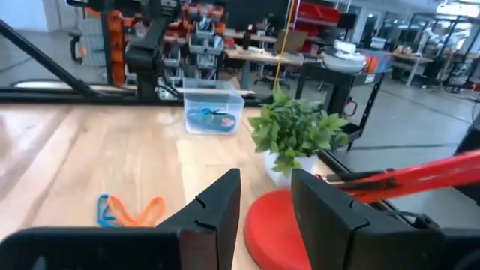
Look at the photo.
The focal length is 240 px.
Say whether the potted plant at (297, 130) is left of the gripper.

no

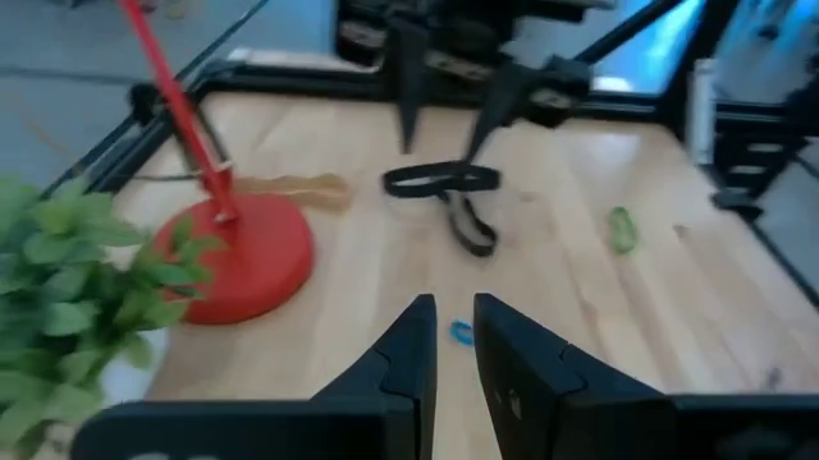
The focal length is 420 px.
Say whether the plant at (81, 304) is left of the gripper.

yes

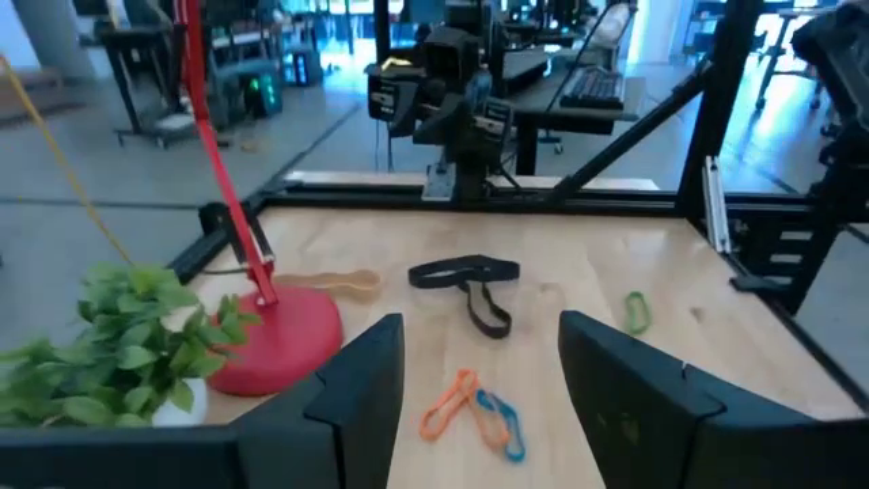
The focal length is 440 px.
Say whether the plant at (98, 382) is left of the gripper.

yes

